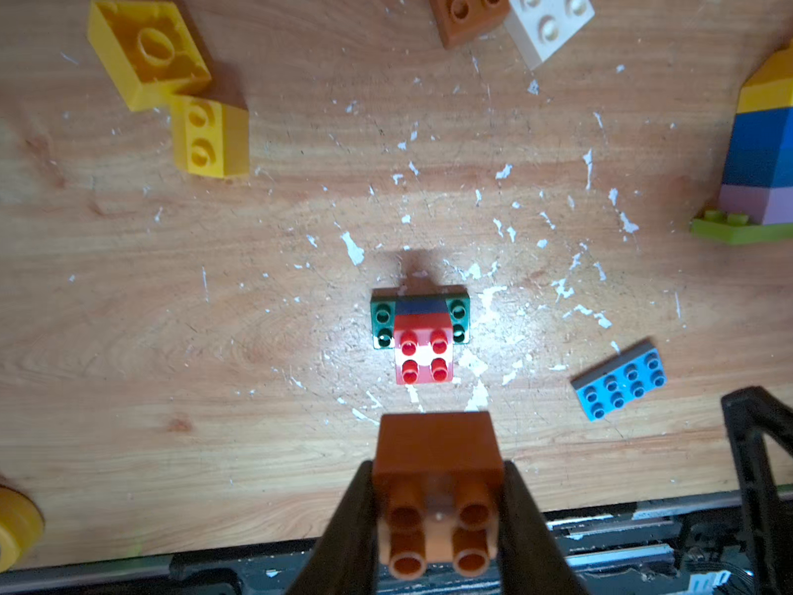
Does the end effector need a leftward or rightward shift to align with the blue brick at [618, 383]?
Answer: I'm going with right.
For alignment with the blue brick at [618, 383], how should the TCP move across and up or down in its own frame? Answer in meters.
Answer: It's 0.134 m to the right and 0.078 m down.
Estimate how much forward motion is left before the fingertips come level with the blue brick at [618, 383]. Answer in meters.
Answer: Around 0.124 m to go.
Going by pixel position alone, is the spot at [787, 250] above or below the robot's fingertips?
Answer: The spot at [787, 250] appears above the robot's fingertips in the picture.
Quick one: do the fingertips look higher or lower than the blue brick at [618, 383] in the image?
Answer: The fingertips are lower in the image.
